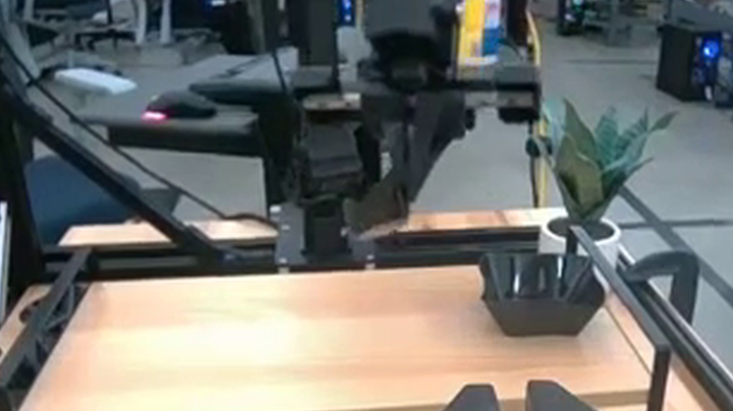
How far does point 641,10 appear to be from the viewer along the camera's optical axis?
18.128 ft

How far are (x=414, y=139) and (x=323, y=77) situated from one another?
0.086 metres

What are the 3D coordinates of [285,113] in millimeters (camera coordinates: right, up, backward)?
(-124, 142, -1268)

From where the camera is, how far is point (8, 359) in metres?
0.491

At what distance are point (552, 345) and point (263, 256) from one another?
457mm

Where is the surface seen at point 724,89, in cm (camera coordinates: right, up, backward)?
(215.9, 69.8, -455.7)

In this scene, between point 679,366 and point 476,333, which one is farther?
point 679,366

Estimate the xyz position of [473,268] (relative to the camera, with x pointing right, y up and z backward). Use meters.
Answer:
(0.092, -0.054, -0.651)

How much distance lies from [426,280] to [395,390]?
0.522ft

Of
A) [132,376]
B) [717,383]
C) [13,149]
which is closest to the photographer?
[132,376]

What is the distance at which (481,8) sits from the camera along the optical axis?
1.387 metres

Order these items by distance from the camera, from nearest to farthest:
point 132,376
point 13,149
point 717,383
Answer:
point 132,376 < point 717,383 < point 13,149

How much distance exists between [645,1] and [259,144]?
486.9 cm

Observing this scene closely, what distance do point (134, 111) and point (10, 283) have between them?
58.0 centimetres

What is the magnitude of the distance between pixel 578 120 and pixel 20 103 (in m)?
0.609

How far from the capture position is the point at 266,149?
134.9 cm

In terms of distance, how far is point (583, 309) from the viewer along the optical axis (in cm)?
52.8

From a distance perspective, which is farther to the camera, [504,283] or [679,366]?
[679,366]

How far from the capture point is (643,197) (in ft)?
10.920

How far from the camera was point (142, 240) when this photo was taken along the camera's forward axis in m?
0.952

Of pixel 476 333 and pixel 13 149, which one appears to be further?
pixel 13 149

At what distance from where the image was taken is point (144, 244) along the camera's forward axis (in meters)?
0.935

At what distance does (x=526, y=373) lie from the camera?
1.638 feet
